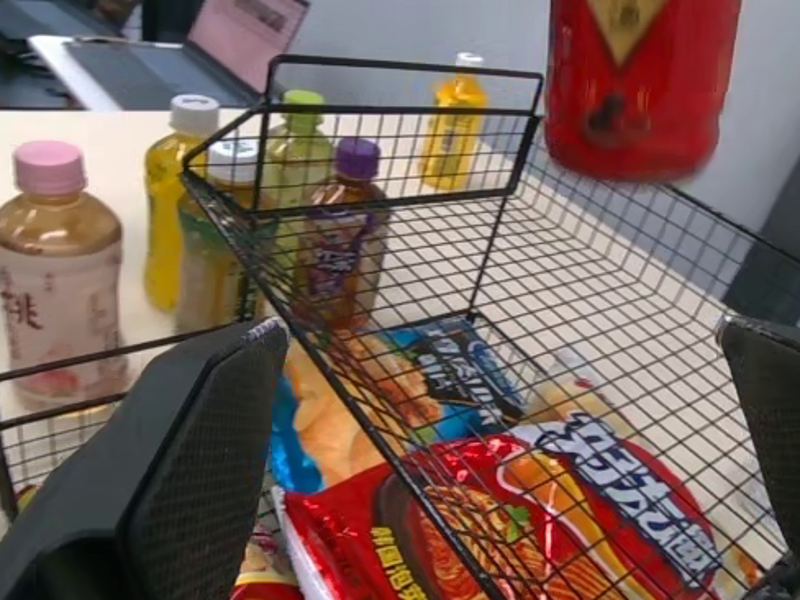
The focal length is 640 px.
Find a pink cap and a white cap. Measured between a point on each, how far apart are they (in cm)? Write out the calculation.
Pink cap: pixel (50, 168), depth ≈ 30.0 cm
White cap: pixel (195, 112), depth ≈ 39.0 cm
Offset across the image ≈ 6.0 cm
Depth offset = 39.0 − 30.0 = 9.0 cm
Straight-line distance = √(offset across the image² + depth offset²) = √(6.0² + 9.0²) = 10.8 cm
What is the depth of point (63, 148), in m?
0.313
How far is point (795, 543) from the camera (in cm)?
8.2
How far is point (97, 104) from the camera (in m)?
0.950
